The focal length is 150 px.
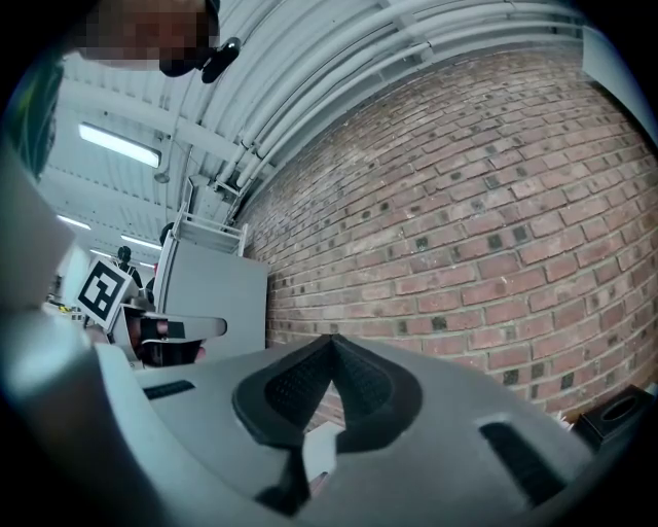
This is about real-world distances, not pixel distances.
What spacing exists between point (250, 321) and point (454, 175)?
1.061m

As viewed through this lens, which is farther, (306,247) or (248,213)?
(248,213)

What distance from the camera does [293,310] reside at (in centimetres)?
74.7

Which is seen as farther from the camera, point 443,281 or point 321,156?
point 321,156

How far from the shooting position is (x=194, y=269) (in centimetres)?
56.6

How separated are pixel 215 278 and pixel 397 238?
31.47 inches

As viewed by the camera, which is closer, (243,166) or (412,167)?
(412,167)

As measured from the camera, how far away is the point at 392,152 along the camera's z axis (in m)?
0.566

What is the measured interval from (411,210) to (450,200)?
0.129 m

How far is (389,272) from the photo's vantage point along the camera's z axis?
48.2 centimetres

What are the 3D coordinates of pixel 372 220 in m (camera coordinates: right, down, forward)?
(0.153, -0.142, 0.566)

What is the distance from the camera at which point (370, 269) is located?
528 millimetres

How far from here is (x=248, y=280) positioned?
0.760m

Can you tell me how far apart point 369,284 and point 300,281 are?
0.376m

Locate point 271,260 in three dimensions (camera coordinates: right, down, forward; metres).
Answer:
(-0.409, 0.017, 1.016)

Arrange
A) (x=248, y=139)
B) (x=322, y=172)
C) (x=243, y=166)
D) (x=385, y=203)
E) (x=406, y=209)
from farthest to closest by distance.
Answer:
(x=243, y=166) > (x=248, y=139) > (x=322, y=172) > (x=385, y=203) > (x=406, y=209)

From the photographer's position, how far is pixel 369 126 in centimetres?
69.9

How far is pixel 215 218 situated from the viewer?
204.8 cm

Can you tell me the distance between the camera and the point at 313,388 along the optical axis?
78 mm

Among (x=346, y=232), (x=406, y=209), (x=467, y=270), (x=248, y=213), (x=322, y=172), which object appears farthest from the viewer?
(x=248, y=213)

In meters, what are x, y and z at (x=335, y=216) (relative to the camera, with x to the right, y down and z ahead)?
(0.017, -0.193, 0.703)

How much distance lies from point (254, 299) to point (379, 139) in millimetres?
1034

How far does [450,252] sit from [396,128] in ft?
2.088
